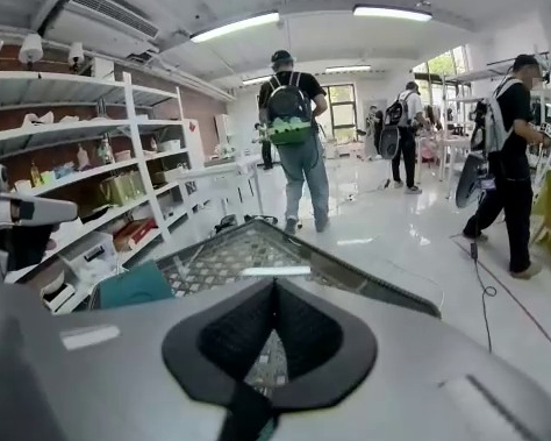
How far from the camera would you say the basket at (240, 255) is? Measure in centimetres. about 53 centimeters
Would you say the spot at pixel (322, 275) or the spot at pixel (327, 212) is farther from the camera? the spot at pixel (327, 212)
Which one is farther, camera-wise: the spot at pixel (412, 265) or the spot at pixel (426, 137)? the spot at pixel (426, 137)
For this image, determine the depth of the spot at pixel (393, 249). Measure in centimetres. about 131 centimeters
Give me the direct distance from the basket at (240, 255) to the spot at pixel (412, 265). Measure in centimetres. about 129 centimeters
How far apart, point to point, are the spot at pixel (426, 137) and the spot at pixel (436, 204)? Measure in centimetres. about 103 centimeters
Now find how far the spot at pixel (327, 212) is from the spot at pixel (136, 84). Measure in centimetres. about 340 centimeters
